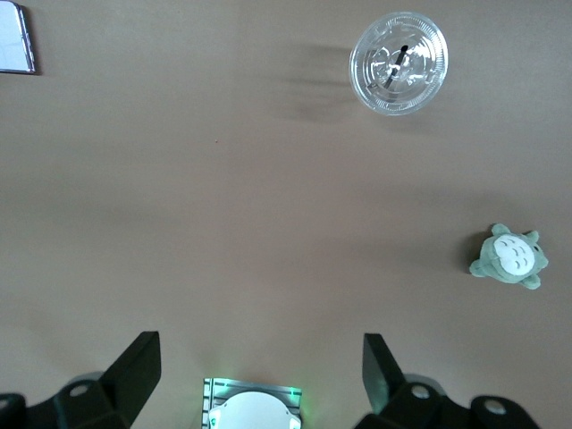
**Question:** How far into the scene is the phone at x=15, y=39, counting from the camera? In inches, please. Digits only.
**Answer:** 18.5

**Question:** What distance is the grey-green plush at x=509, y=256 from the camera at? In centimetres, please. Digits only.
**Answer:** 50.8

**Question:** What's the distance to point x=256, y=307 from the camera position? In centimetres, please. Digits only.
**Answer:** 62.4

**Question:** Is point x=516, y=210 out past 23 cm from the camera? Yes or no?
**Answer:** yes

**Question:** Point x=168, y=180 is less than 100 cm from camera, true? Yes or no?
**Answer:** yes

